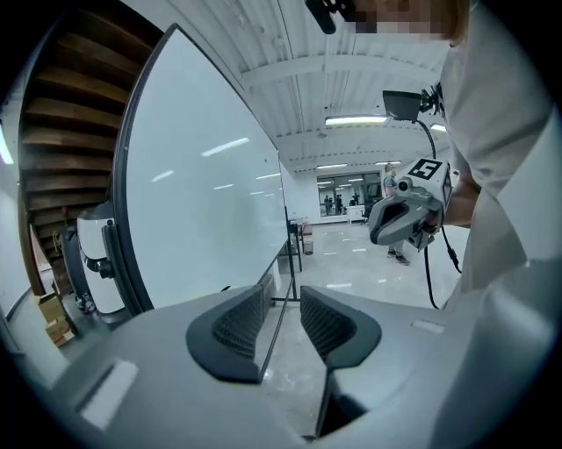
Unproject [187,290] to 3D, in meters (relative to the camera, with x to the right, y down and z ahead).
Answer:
(-0.179, 0.131, 0.209)

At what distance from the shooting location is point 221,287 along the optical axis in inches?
12.16

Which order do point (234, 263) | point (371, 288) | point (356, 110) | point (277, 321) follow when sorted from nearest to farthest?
point (234, 263)
point (277, 321)
point (371, 288)
point (356, 110)

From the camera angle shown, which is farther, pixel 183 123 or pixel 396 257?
pixel 396 257

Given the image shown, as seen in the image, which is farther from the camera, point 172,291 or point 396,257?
point 396,257

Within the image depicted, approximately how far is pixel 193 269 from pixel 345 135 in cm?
361.6

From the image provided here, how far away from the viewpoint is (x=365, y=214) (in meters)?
4.279

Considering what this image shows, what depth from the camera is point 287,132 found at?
259.2 cm

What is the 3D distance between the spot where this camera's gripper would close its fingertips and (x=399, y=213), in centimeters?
22.9

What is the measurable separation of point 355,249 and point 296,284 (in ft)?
5.560

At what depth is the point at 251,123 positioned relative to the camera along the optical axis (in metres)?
0.620

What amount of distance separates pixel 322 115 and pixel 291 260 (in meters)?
2.602

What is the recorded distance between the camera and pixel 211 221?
311 mm

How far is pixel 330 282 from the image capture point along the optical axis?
1.740 metres

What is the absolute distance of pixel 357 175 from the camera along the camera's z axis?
4.004 metres

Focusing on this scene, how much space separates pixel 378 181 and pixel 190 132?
535.1cm

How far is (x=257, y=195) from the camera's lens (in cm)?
64.1

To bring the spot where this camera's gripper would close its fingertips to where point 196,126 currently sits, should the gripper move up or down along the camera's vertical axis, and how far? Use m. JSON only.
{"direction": "up", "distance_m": 0.298}

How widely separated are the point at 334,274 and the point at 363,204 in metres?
3.429

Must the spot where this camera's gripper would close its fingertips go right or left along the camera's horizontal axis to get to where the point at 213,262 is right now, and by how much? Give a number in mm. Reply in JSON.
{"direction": "left", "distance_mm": 171}

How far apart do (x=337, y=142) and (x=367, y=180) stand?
1858 mm

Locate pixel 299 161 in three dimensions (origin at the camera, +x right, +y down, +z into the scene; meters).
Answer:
(0.615, -1.932, 3.933)

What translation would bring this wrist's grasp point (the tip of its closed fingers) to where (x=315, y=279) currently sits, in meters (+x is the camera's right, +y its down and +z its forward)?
(0.528, 0.803, 1.778)

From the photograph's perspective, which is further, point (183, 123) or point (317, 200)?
point (317, 200)

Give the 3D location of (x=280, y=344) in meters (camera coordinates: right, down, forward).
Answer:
(0.002, 1.040, 0.902)

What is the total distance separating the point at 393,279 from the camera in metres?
1.448

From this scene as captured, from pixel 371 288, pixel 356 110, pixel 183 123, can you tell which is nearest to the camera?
pixel 183 123
